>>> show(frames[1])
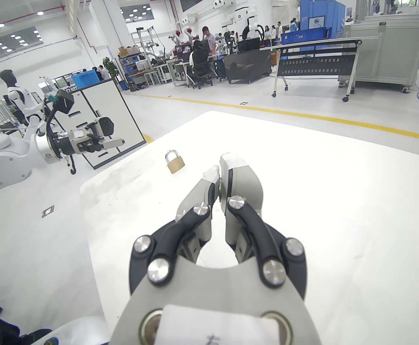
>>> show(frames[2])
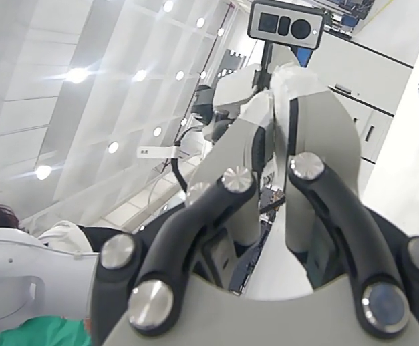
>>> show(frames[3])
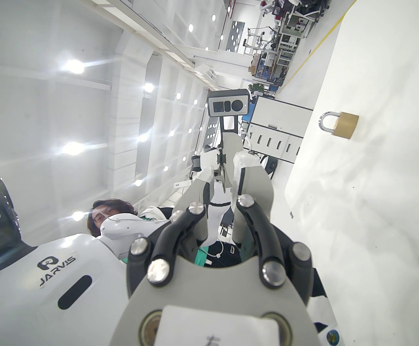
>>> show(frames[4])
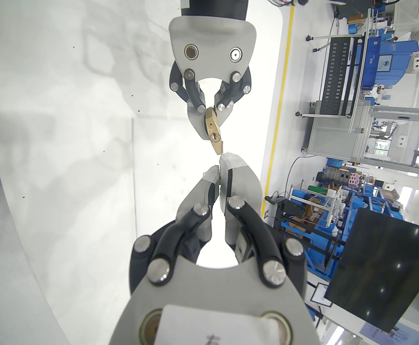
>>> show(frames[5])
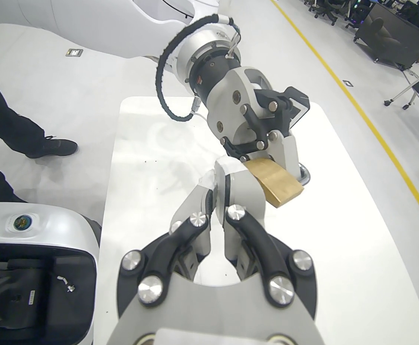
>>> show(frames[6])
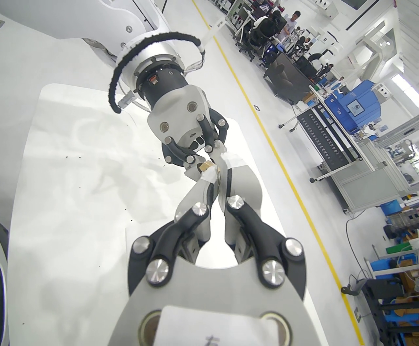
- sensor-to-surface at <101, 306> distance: 0.21 metres
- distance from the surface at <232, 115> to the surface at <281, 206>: 1.27 metres
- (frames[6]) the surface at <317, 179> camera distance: 2.31 metres
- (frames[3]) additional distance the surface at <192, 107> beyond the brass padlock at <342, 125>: 5.63 metres
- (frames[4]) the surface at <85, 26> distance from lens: 0.18 metres
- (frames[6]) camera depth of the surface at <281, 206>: 1.67 metres
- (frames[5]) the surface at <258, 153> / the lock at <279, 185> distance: 0.05 metres
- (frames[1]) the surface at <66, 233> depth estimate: 1.32 metres
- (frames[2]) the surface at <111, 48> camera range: 4.42 metres
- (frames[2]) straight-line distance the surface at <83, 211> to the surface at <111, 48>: 2.88 metres
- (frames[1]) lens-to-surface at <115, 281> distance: 0.25 metres
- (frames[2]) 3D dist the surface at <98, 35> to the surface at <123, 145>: 2.21 metres
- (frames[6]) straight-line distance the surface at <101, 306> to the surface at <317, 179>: 2.74 metres
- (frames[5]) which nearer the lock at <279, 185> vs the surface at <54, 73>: the lock at <279, 185>
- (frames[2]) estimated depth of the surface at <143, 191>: 6.99 metres
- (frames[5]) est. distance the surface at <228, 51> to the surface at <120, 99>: 1.51 metres
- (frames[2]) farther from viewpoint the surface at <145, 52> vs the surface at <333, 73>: the surface at <145, 52>
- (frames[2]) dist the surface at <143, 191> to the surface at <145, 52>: 3.01 metres
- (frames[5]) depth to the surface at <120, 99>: 1.41 metres
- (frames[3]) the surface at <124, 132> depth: 3.71 metres
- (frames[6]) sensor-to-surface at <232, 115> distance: 2.07 metres
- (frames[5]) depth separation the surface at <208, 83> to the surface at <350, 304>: 0.11 metres
